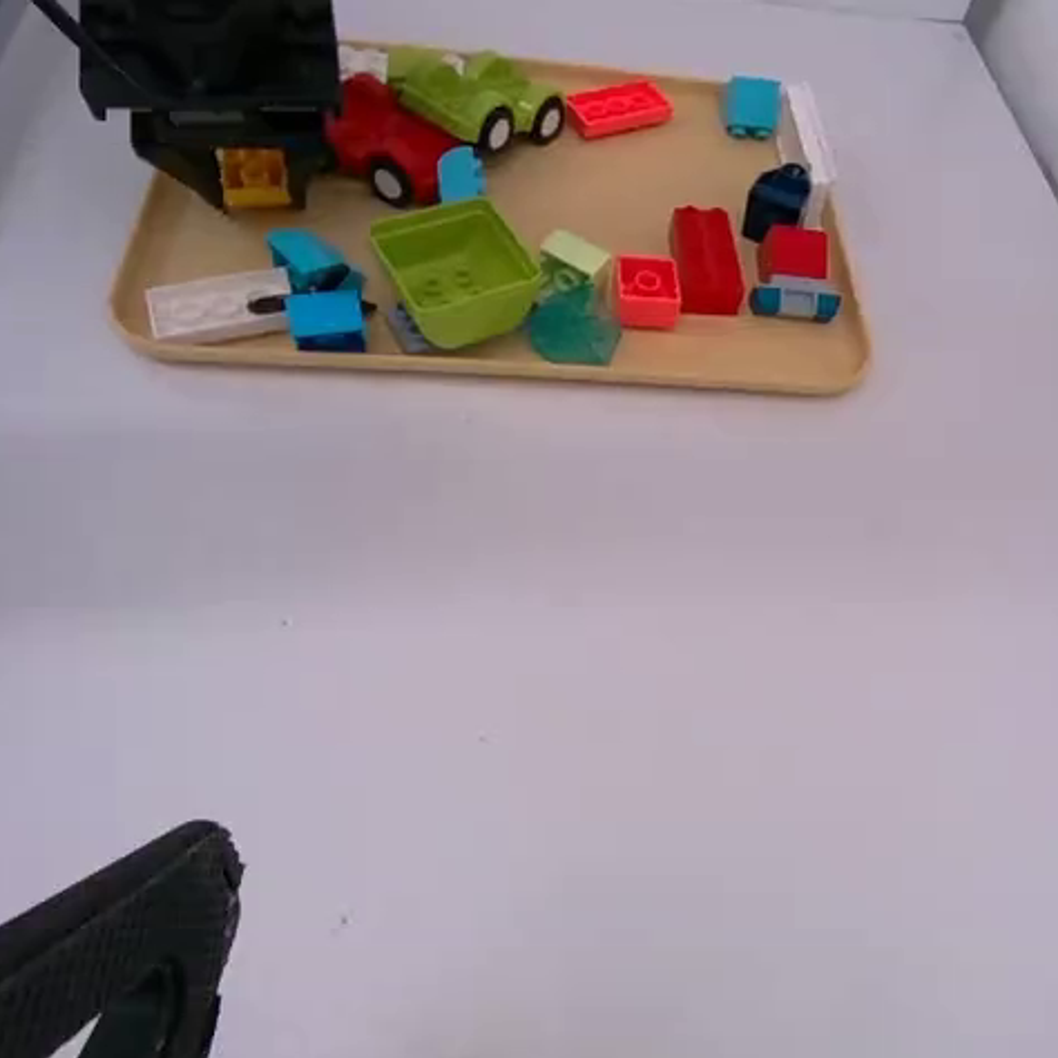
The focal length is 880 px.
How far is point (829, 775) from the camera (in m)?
0.354
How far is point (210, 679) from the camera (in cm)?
33.4
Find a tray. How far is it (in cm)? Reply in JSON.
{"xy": [614, 190], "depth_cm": 52.0}
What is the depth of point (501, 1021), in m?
0.289
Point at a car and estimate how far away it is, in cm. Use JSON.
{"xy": [481, 99], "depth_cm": 48.3}
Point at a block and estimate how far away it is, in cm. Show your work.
Location: (704, 239)
Edge pixels: (676, 267), (737, 255)
Size in the image = √((737 - 676)² + (267 - 255)²) = 62 px
Real size ≈ 3.4 cm
Distance = focal length · real size / size in the image = 880 · 3.4 / 62 = 48.3 cm
